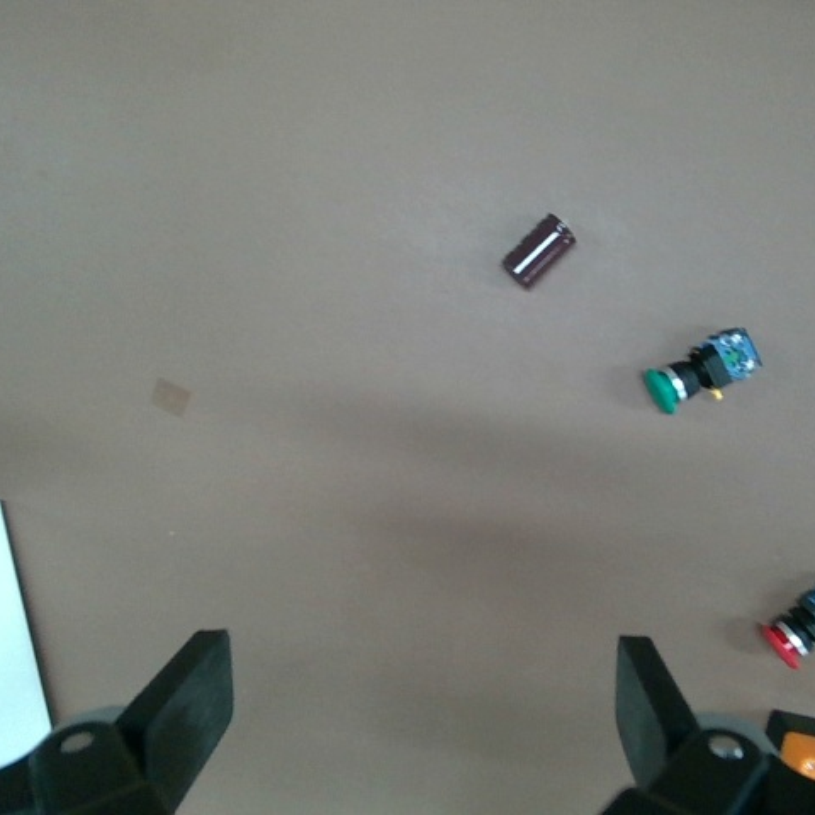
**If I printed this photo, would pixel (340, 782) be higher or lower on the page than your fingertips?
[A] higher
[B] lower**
[B]

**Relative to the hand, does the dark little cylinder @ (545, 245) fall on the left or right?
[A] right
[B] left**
[A]

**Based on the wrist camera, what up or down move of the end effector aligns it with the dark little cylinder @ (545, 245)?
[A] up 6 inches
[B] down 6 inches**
[A]

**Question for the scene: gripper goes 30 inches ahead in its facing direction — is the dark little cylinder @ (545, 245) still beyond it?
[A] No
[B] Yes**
[A]

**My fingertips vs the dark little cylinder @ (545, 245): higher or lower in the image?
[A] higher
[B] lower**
[B]

